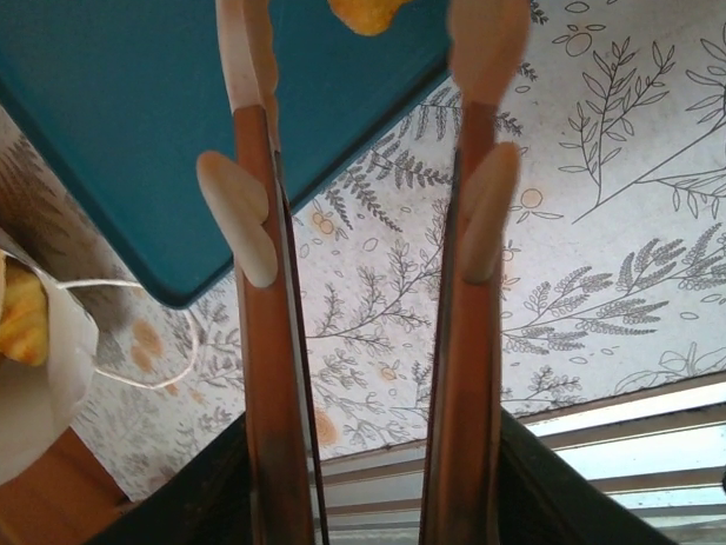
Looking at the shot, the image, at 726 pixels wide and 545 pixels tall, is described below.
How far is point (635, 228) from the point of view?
166 mm

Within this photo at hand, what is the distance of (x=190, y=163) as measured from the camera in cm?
26.6

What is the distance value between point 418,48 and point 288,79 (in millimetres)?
64

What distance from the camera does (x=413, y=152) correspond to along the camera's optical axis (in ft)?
0.649

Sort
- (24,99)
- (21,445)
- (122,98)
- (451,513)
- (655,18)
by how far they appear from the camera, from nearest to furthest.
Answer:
(451,513), (655,18), (122,98), (24,99), (21,445)

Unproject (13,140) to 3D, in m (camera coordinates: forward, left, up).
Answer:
(0.370, 0.285, 0.107)

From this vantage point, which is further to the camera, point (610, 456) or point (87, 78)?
point (87, 78)

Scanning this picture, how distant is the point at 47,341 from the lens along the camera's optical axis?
427 mm

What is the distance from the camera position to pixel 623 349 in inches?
7.46

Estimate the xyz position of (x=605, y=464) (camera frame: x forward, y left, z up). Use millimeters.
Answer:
(216, -115, -91)

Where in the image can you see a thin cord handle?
(195,344)

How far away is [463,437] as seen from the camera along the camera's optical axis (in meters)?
0.072

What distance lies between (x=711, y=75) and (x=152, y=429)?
0.543 m

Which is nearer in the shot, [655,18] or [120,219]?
[655,18]

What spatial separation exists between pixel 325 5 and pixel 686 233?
160 mm

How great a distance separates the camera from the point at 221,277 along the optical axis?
0.931ft

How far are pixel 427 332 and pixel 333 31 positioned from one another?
147 mm

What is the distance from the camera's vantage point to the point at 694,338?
0.568 ft
